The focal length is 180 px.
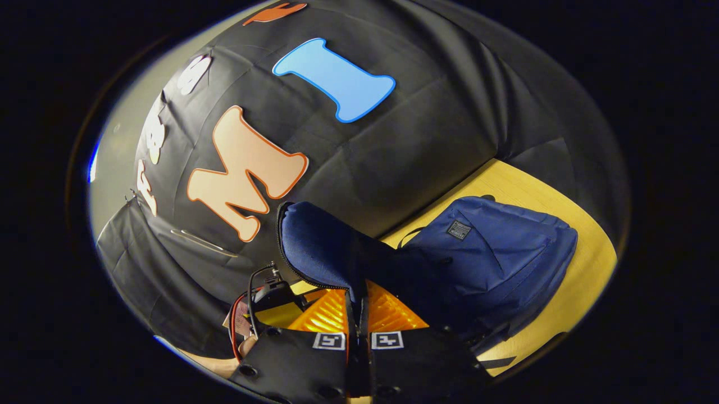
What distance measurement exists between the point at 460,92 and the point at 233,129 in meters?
0.52

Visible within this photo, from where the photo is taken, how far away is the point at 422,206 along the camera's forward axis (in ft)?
1.57

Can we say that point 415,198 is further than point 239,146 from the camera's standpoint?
Yes

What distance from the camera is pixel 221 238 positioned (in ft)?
1.59

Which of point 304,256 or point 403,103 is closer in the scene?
point 304,256

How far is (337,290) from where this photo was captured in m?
0.12

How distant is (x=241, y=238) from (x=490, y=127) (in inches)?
31.05

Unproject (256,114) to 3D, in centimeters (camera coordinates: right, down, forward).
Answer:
(-22.4, -22.9, 29.7)

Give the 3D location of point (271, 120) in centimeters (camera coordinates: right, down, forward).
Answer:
(-18.7, -20.8, 31.0)

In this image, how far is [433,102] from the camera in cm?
29.0

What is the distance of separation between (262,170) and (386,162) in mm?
282

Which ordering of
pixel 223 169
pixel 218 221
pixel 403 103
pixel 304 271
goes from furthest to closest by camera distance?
1. pixel 218 221
2. pixel 223 169
3. pixel 403 103
4. pixel 304 271

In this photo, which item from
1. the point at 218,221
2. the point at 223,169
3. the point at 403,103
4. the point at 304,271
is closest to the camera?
the point at 304,271

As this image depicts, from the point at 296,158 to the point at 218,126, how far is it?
24.2 cm

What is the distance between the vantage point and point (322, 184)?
395 millimetres

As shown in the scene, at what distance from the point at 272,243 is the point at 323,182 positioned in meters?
0.29

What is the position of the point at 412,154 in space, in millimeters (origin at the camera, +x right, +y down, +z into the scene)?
(114, -129, 363)

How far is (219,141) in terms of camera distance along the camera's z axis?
311mm

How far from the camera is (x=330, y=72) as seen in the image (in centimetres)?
26.0

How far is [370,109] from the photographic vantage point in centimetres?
30.6

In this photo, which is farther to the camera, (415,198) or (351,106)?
(415,198)

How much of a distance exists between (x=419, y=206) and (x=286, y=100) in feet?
1.46

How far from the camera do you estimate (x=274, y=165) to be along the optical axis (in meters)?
0.36
